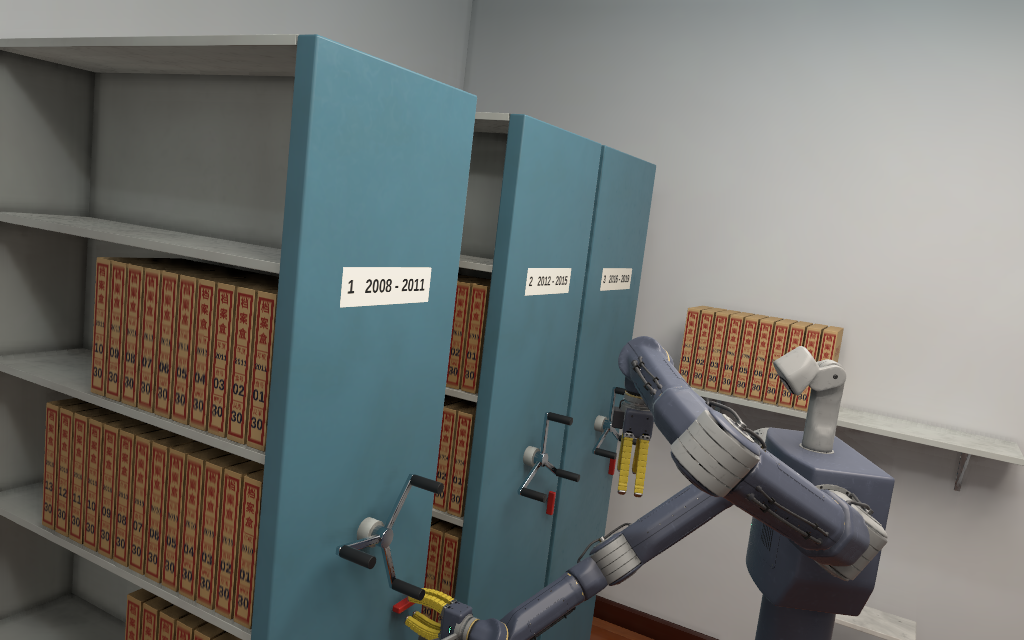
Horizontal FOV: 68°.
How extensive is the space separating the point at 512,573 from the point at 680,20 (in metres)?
2.312

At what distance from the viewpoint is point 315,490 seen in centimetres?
151.6

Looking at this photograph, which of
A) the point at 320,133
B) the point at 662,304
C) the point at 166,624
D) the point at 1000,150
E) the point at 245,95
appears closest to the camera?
the point at 320,133

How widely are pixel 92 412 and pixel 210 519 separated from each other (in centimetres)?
46.8

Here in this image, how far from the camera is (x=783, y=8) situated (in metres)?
2.978

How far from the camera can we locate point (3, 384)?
1.971 m

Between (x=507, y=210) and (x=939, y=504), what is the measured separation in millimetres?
2034

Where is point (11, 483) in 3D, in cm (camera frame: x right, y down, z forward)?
(-134.4, 43.9, 203.1)

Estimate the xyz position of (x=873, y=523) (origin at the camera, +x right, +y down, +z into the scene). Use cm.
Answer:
(62.8, 35.4, 131.5)

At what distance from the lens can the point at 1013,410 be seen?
268.8 centimetres

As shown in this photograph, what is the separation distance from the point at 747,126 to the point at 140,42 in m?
2.304

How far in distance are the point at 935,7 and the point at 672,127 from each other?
1024 mm

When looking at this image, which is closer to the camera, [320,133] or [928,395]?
[320,133]

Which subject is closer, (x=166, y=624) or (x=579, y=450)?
(x=166, y=624)

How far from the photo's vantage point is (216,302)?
1514 mm

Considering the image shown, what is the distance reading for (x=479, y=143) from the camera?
238.0 centimetres

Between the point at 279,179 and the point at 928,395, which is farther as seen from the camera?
the point at 928,395

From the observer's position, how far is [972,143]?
8.861 ft

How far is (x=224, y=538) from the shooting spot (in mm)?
1533

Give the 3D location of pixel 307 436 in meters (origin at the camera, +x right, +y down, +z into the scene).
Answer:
(-0.397, 0.226, 1.469)

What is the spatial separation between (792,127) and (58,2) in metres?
2.512

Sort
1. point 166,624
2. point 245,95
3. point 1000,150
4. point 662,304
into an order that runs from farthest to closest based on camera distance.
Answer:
point 662,304
point 1000,150
point 245,95
point 166,624

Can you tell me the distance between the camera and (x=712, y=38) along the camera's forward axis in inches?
122.67
